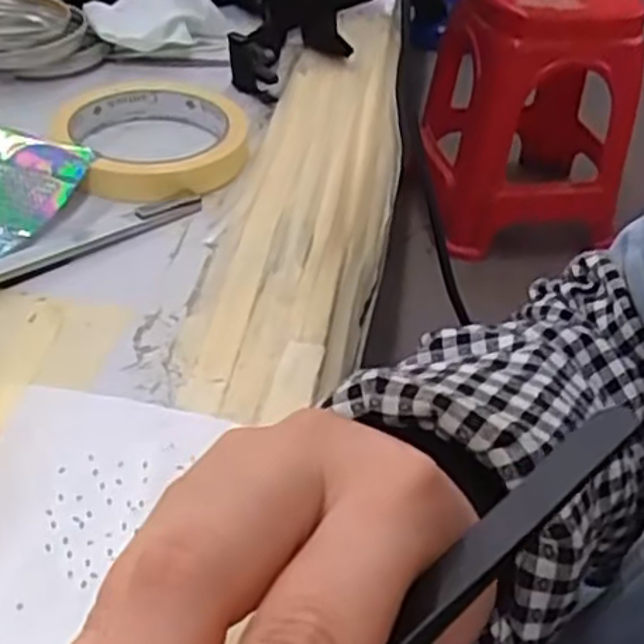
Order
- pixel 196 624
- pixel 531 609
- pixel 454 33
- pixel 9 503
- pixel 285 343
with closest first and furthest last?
pixel 196 624 < pixel 531 609 < pixel 9 503 < pixel 285 343 < pixel 454 33

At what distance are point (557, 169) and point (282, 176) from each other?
1832mm

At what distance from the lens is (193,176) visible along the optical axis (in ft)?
1.322

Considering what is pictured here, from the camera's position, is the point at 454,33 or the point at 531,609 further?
the point at 454,33

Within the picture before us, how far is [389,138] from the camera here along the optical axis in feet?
1.551

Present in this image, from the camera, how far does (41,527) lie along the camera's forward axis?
0.830ft

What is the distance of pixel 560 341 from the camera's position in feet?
1.049

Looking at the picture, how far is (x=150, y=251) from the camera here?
0.373 m

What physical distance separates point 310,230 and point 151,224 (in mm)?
72

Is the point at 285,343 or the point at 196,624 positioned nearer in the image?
the point at 196,624

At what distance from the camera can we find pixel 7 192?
385 mm

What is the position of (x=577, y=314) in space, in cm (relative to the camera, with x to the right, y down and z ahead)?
(10.5, -0.2, 36.1)

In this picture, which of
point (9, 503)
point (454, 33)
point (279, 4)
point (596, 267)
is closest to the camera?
point (9, 503)

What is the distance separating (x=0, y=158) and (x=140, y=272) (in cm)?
10.0

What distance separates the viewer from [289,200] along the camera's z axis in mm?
399

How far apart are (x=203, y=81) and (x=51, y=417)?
314 mm

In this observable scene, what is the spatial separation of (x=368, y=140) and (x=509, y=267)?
1.454 meters

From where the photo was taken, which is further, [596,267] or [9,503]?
[596,267]

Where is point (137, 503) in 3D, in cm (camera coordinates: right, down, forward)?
(-5.8, 5.7, 26.1)

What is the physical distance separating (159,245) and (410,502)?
0.827 feet

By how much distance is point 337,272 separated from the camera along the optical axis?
1.225ft

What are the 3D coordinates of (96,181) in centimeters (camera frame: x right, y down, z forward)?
(-10.6, -6.5, 40.1)

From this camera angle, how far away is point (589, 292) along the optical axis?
36.7 cm
